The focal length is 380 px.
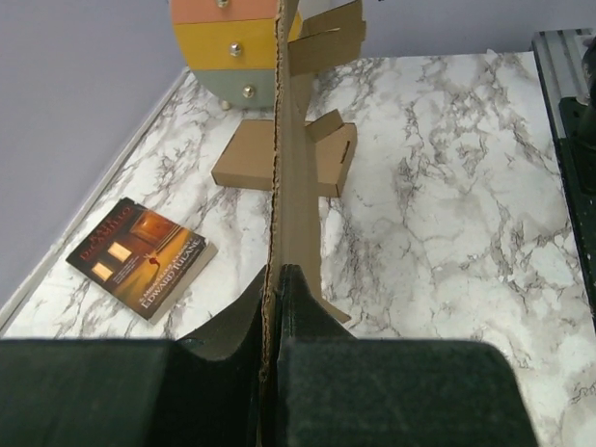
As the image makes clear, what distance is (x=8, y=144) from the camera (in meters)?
0.53

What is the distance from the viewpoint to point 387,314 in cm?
42.8

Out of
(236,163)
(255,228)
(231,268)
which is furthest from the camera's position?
(236,163)

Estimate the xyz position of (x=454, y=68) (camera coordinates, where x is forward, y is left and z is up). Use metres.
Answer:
(0.699, -0.291, 0.288)

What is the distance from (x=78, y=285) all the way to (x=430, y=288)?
479 mm

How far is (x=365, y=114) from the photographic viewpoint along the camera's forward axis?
0.66 m

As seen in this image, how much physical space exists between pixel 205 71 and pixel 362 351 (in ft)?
2.34

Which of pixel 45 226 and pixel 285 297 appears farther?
pixel 45 226

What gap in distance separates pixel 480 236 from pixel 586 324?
0.14 m

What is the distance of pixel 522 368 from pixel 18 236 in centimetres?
67.5

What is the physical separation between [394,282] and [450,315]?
7.1 cm

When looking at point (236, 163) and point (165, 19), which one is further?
point (165, 19)

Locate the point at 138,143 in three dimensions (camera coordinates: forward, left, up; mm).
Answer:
(735, 311, 157)

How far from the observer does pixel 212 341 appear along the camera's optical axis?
7.5 cm

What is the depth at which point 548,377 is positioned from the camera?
0.36m

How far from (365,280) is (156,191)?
0.38 metres

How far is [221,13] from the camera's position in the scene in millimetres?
575

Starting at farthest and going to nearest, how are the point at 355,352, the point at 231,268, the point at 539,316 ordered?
the point at 231,268
the point at 539,316
the point at 355,352

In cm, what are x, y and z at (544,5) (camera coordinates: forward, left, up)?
(67.5, -44.3, 39.3)

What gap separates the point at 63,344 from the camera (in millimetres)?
33

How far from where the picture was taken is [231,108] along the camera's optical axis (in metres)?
0.75

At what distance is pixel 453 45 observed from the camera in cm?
76.1

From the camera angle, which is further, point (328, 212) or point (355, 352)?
point (328, 212)
